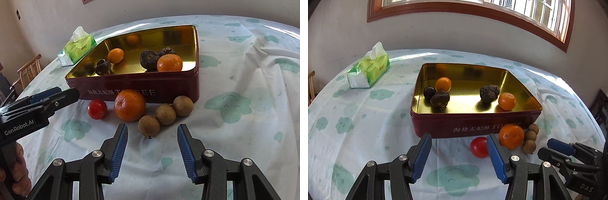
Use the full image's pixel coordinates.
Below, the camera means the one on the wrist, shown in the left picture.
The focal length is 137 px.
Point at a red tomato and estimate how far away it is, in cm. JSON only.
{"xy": [97, 109], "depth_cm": 18.0}
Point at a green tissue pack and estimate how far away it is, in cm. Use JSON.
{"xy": [77, 48], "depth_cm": 39.9}
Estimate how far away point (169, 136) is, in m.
0.147
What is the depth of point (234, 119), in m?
0.138
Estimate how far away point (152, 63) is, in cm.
23.9
